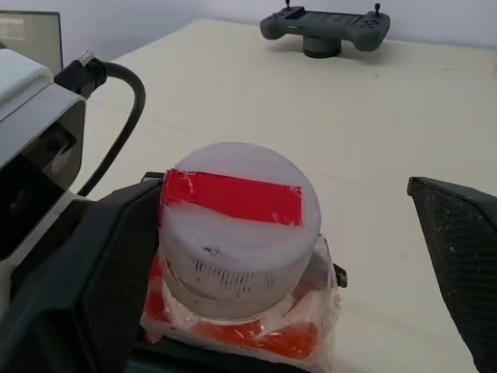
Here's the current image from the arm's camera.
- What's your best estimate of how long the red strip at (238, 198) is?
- 0.033 m
